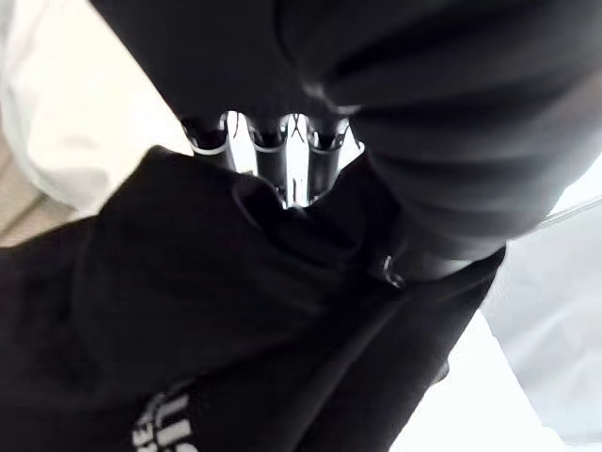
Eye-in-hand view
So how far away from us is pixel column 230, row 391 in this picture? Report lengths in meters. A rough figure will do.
0.09 m, roughly.
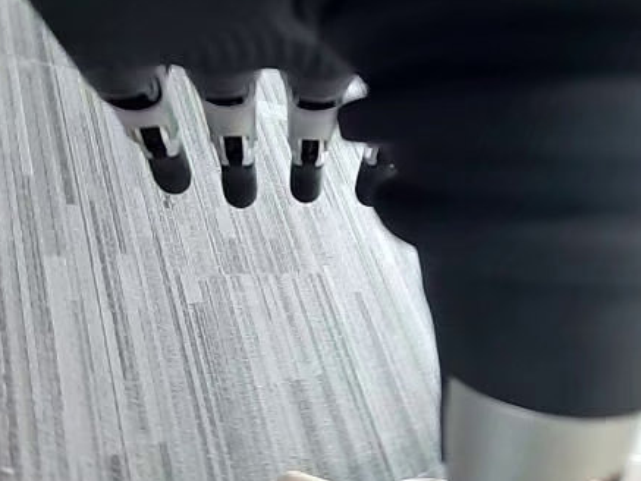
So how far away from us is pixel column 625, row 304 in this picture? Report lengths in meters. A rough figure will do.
0.05 m, roughly.
